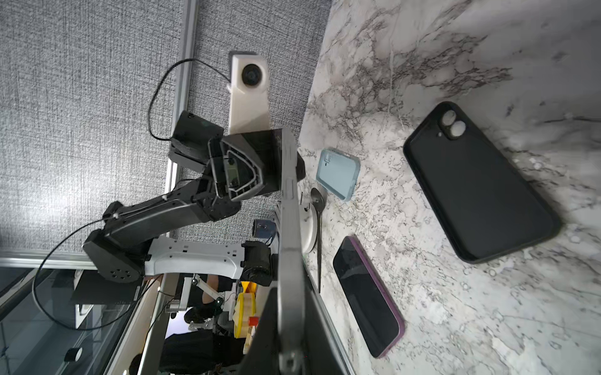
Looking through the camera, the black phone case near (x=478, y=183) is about 198 mm away.
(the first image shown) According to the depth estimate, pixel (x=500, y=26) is 201 mm from the camera.
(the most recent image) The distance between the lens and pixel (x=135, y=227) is 358 mm.
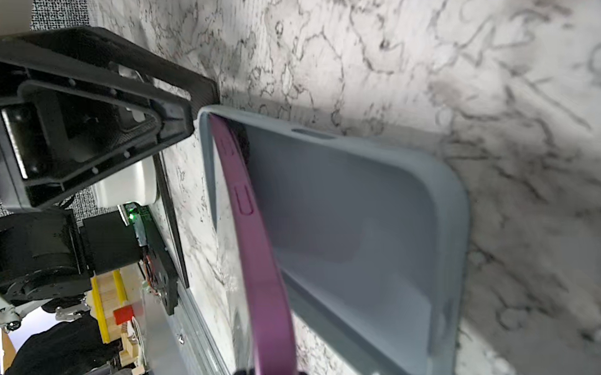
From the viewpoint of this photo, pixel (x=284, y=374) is 69 mm away.
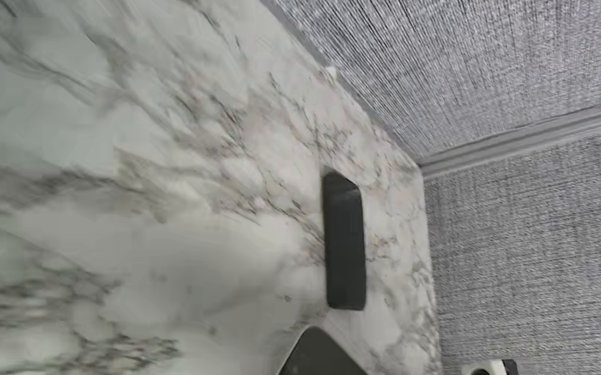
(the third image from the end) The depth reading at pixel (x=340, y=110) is 471 mm.
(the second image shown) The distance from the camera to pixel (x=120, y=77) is 150 mm.
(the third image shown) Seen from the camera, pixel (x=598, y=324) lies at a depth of 551 mm.
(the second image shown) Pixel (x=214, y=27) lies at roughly 185 mm from the camera.
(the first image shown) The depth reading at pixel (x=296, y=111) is 762 mm.
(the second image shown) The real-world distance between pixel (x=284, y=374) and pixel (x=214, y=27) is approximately 164 mm.
